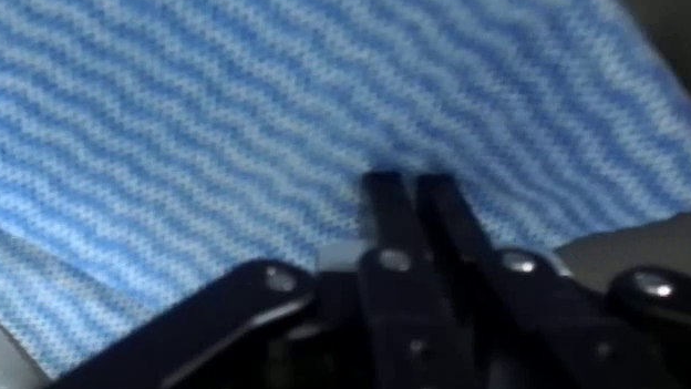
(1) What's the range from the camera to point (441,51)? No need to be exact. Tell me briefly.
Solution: Point (441,51) is at a depth of 0.16 meters.
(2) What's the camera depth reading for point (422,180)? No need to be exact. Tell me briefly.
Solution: In camera coordinates, point (422,180) has a depth of 0.17 meters.
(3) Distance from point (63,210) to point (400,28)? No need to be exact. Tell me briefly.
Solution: The distance of point (400,28) from point (63,210) is about 0.08 meters.
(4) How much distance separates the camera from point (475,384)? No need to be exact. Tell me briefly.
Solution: The distance from the camera to point (475,384) is 0.10 meters.
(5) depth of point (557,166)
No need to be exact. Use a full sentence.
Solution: Relative to the camera, point (557,166) sits at a depth of 0.17 meters.
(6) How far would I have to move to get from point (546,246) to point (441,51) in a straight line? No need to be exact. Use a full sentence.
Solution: The vector from point (546,246) to point (441,51) has a length of 0.05 meters.
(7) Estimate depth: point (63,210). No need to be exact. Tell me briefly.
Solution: By my estimate, point (63,210) is 0.18 meters from the camera.
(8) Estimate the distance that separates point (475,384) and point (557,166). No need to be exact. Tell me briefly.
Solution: The estimated distance from point (557,166) to point (475,384) is 0.08 meters.
